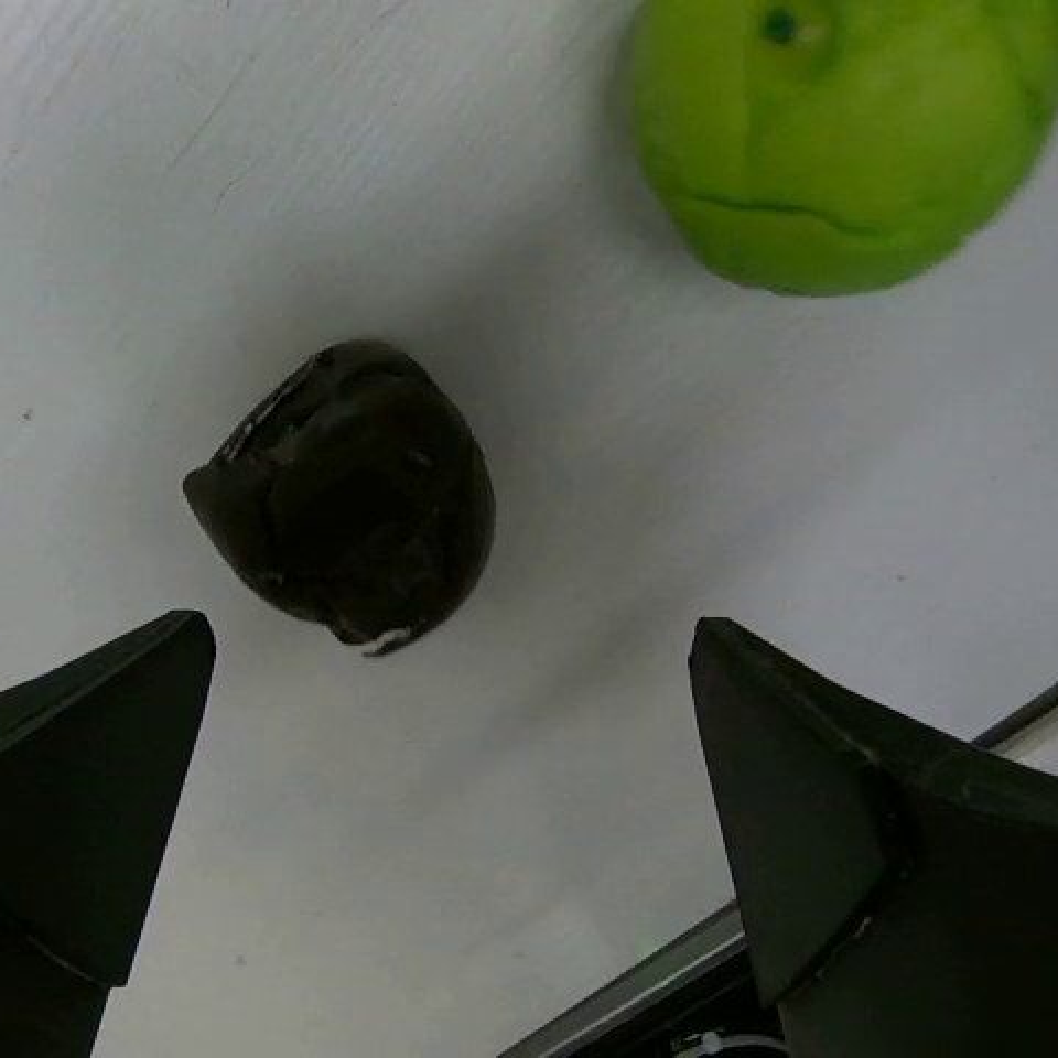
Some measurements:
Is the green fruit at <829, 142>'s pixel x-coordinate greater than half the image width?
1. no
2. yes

2

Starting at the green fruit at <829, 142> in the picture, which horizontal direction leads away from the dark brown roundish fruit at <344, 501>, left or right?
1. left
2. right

2

